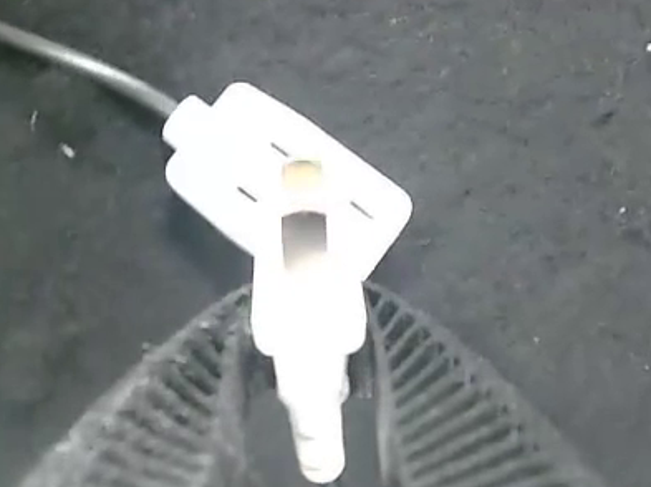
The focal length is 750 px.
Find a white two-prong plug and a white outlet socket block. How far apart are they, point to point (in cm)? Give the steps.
White two-prong plug: pixel (284, 199), depth ≈ 10.6 cm
White outlet socket block: pixel (232, 143), depth ≈ 16.5 cm
Difference in the image plane ≈ 2.2 cm
Depth difference = 16.5 - 10.6 = 5.9 cm
Straight-line distance = √(difference in the image plane² + depth difference²) = √(2.2² + 5.9²) = 6.3 cm
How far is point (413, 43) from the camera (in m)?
0.19
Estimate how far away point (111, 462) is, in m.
0.09
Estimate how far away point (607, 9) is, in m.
0.20
